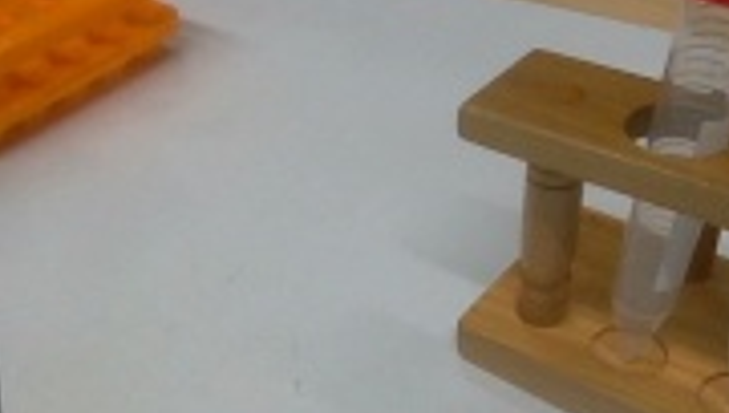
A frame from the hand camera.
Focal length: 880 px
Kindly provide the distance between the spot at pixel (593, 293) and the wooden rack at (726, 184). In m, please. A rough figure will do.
0.08 metres
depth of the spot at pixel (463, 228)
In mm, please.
305 millimetres
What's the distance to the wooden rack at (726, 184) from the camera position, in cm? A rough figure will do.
18 centimetres
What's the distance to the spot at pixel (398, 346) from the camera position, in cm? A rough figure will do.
26 centimetres
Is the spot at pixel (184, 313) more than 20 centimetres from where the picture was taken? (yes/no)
yes
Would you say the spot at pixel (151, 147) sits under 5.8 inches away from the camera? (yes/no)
no
